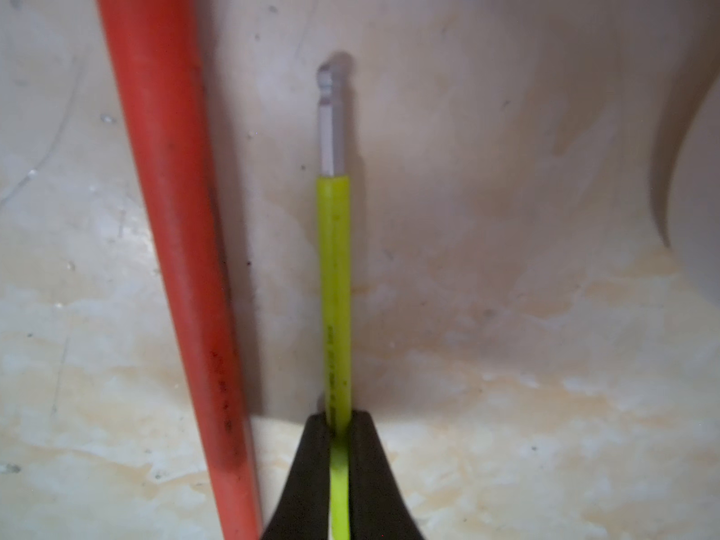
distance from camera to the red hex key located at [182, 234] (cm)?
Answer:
about 6.2 cm
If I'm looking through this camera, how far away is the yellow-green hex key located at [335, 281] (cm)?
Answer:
about 7.6 cm
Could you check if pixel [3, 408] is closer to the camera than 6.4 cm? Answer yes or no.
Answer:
no
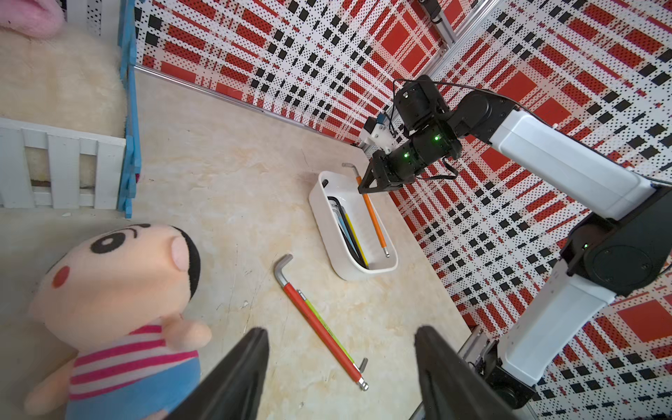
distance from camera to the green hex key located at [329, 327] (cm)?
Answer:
about 38.7 cm
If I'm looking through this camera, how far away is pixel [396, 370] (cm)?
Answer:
about 42.3 cm
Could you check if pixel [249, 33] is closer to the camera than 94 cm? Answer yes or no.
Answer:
yes
